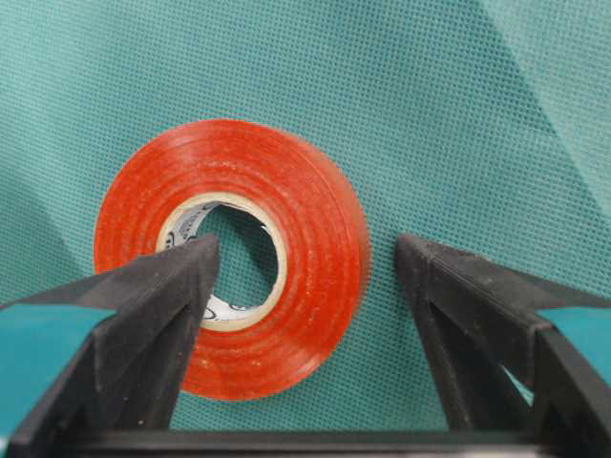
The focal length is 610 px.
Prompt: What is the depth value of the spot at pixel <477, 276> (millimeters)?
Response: 121 mm

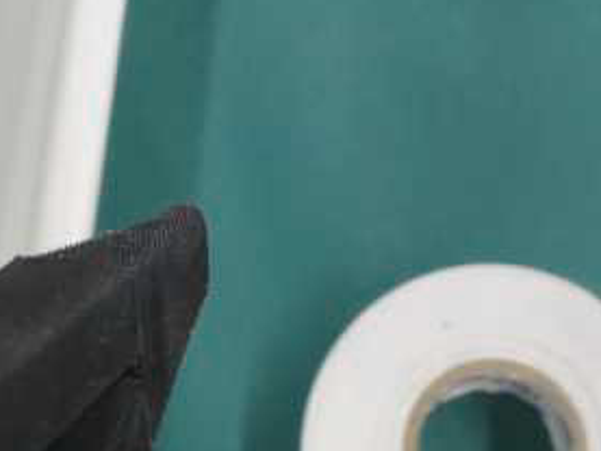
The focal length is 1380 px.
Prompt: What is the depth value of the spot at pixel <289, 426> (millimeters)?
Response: 293 mm

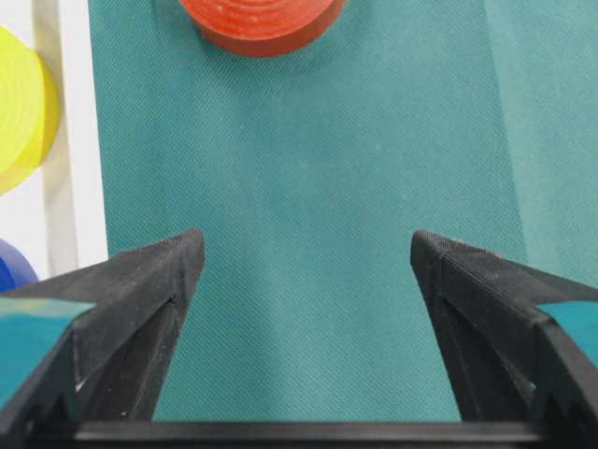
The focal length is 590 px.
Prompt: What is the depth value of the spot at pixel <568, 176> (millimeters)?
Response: 232 mm

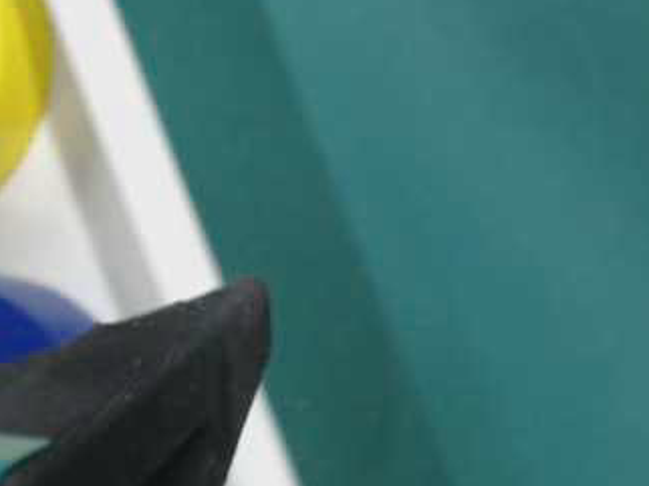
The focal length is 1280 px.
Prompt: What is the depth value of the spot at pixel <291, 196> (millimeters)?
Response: 256 mm

